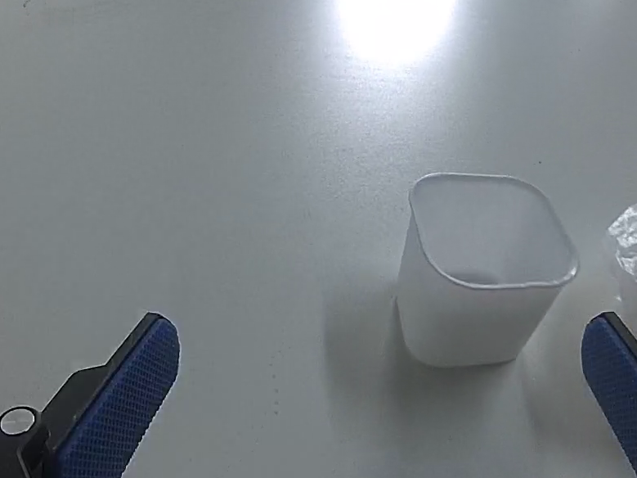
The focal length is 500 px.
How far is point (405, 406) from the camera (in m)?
0.181
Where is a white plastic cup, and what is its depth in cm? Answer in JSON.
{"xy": [455, 306], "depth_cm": 17.4}
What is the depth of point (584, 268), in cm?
25.3
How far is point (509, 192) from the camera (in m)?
0.204
